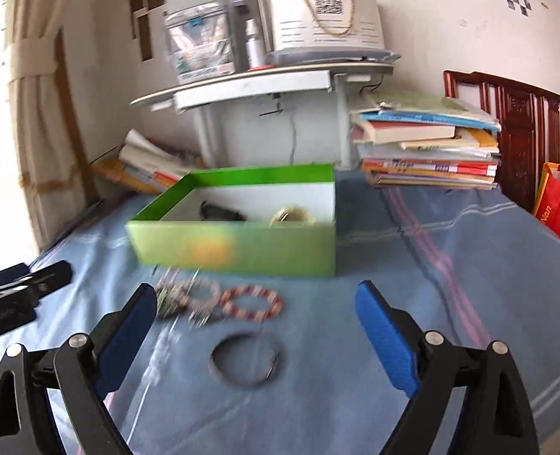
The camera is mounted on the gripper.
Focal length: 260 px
Operator: is the point at x=458, y=288 behind the black watch seen at x=221, y=213 depth-wise
Answer yes or no.
Robot: no
Operator: Which one is less deep in the scene, the green box seen at x=236, y=249 or the point at x=200, y=220?
Robot: the green box seen at x=236, y=249
Operator: How far off is the point at x=41, y=274 from whoever took this picture, in inches?
Robot: about 4.7 in
Operator: closer one? the point at x=287, y=72 / the point at x=294, y=16
Robot: the point at x=287, y=72
Operator: Depth estimate for the point at x=288, y=179, please. Use inches.
Robot: about 18.1 in
Operator: How far would I have to move to get from the green box seen at x=236, y=249 to the black watch seen at x=221, y=213 in a straight line, in inches?
Robot: about 6.0 in
Operator: How far off is the point at x=288, y=179 from the point at x=328, y=4, in inches?
Robot: about 15.2 in
Operator: What's the distance between the point at x=294, y=16 and the point at x=287, y=72, in inches?
Robot: about 8.4 in
